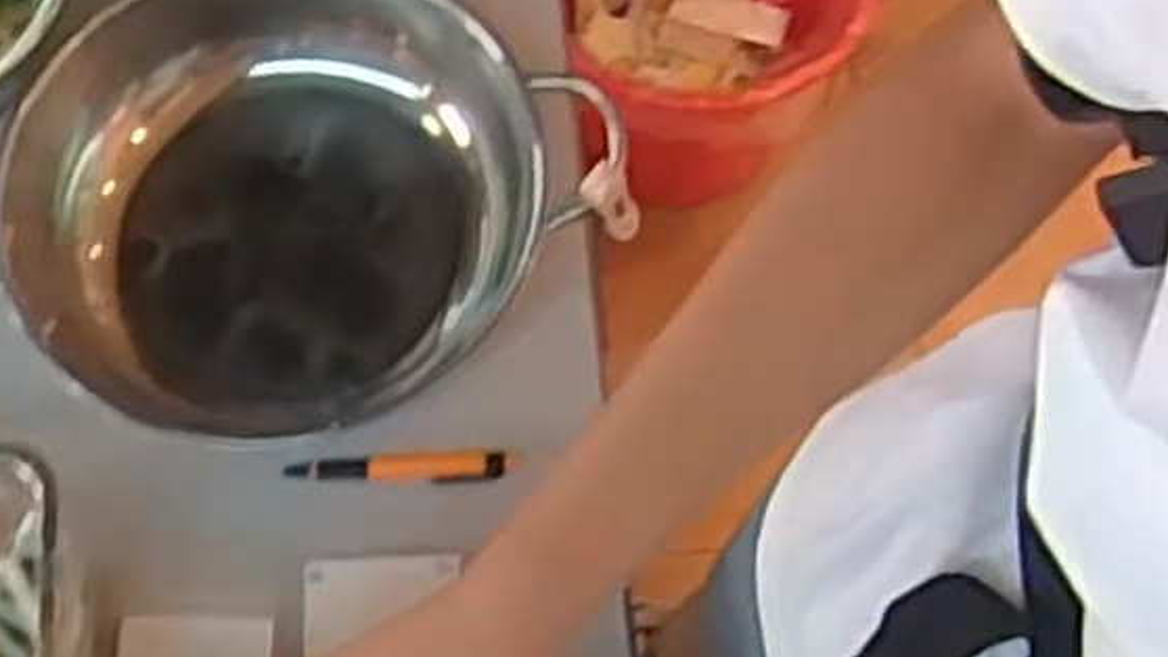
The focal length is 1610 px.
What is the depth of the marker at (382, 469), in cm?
88.4
